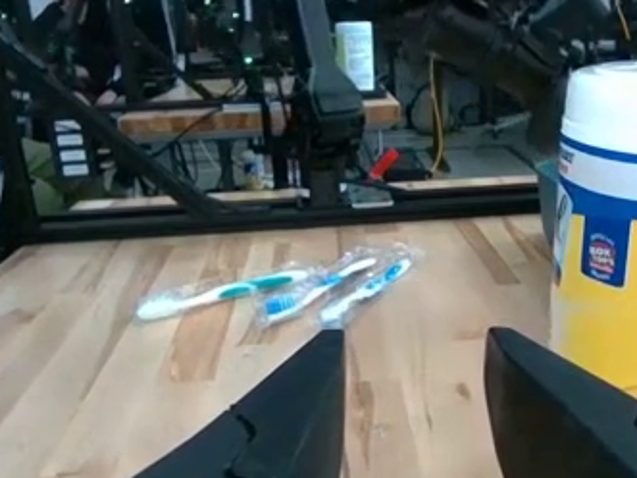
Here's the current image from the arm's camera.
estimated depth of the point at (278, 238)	73.9 centimetres
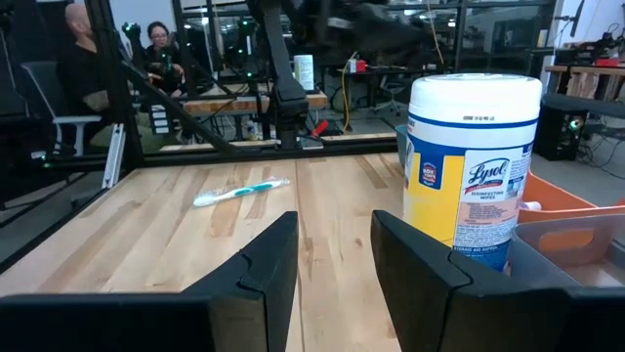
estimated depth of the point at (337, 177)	64.0 centimetres
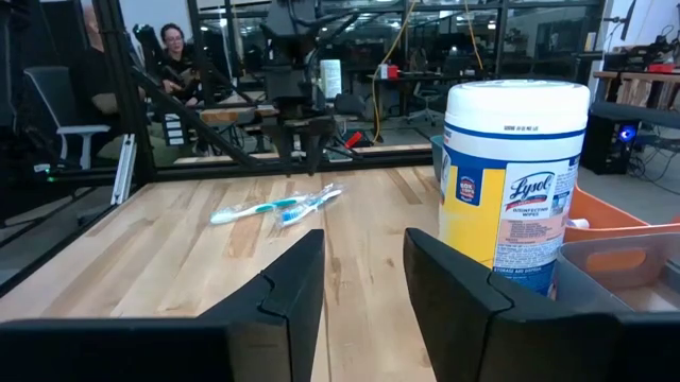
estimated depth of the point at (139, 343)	3.4 centimetres
